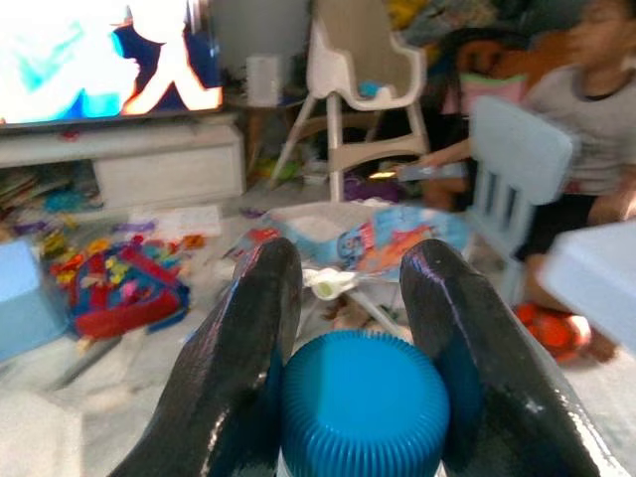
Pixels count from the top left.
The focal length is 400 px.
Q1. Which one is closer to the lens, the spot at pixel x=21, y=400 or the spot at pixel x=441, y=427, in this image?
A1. The spot at pixel x=441, y=427

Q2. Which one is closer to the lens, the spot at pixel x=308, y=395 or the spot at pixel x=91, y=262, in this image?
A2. The spot at pixel x=308, y=395

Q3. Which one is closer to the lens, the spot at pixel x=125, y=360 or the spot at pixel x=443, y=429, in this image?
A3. The spot at pixel x=443, y=429

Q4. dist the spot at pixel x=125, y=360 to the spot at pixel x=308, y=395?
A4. 117.6 centimeters

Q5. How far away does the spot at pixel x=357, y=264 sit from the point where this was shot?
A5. 115.3 centimeters

